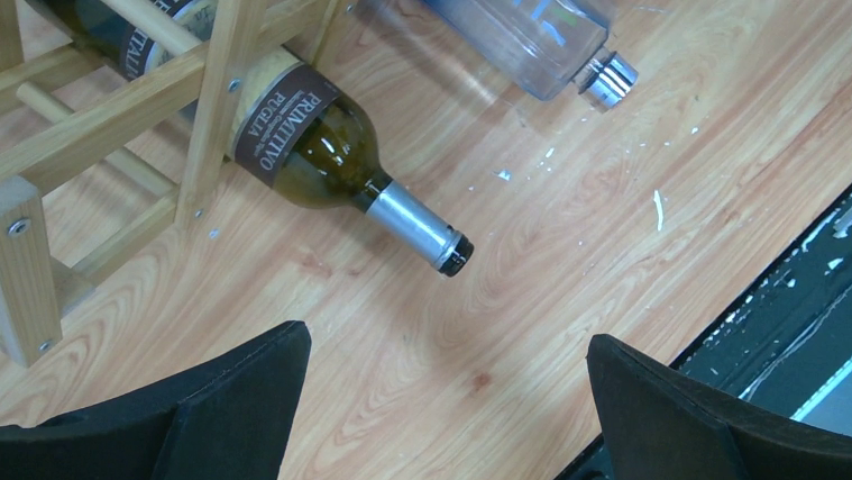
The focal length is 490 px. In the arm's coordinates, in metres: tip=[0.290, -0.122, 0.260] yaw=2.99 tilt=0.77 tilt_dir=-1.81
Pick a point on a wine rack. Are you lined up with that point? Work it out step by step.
Wine rack: pixel (35, 287)
Where the gripper would land if lowered straight down: (423, 264)
Gap right in the image ≈ -0.151 m
Gap up in the image ≈ 0.008 m, after correcting for the viewing angle (in raw pixels, the point is below the landing spot)
Image right, in the arm's axes = (cos(yaw), sin(yaw)) = (cos(2.99), sin(2.99)) = (-0.989, 0.151)
Image up, in the arm's axes = (-sin(yaw), cos(yaw)) = (-0.151, -0.989)
Move = gap right · image right + gap up · image up = -0.151 · (-0.989, 0.151) + 0.008 · (-0.151, -0.989) = (0.148, -0.031) m
New position = tip + move = (0.290, -0.122) + (0.148, -0.031) = (0.438, -0.153) m
Distance to move = √(0.148² + (-0.031)²) = 0.151 m
Lined up (within 0.02 m)? 0.151 ≥ 0.02, so no
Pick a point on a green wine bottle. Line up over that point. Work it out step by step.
Green wine bottle: pixel (302, 141)
Where the gripper would land if lowered straight down: (423, 264)
Gap right in the image ≈ -0.070 m
Gap up in the image ≈ 0.077 m
Image right, in the arm's axes = (cos(yaw), sin(yaw)) = (cos(2.99), sin(2.99)) = (-0.989, 0.151)
Image up, in the arm's axes = (-sin(yaw), cos(yaw)) = (-0.151, -0.989)
Move = gap right · image right + gap up · image up = -0.070 · (-0.989, 0.151) + 0.077 · (-0.151, -0.989) = (0.058, -0.087) m
New position = tip + move = (0.290, -0.122) + (0.058, -0.087) = (0.348, -0.209) m
Distance to move = √(0.058² + (-0.087)²) = 0.105 m
Lined up to begin with (within 0.02 m)? 0.105 ≥ 0.02, so no
